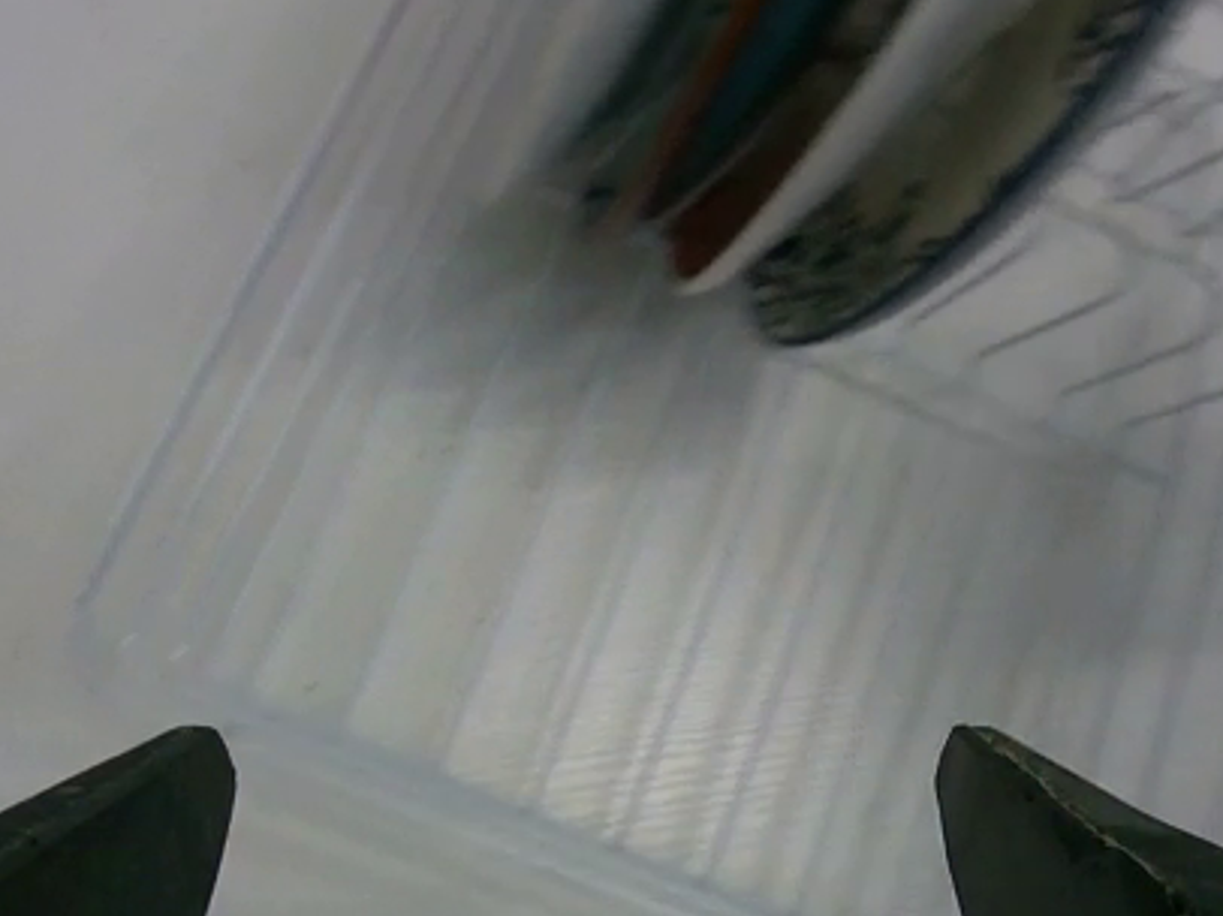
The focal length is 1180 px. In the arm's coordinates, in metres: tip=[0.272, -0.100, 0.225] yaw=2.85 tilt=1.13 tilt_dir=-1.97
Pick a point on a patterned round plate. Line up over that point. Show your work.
Patterned round plate: pixel (992, 134)
Going straight down, the gripper lands at: (449, 839)
Error right in the image ≈ 0.109 m
Error up in the image ≈ 0.154 m
Image right, in the arm's axes = (cos(yaw), sin(yaw)) = (cos(2.85), sin(2.85)) = (-0.958, 0.287)
Image up, in the arm's axes = (-sin(yaw), cos(yaw)) = (-0.287, -0.958)
Move = error right * image right + error up * image up = 0.109 * (-0.958, 0.287) + 0.154 * (-0.287, -0.958) = (-0.149, -0.116) m
New position = tip + move = (0.272, -0.100) + (-0.149, -0.116) = (0.123, -0.216) m
Distance to move = sqrt((-0.149)^2 + (-0.116)^2) = 0.189 m
Lined up to begin with (within 0.02 m)? 0.189 >= 0.02, so no
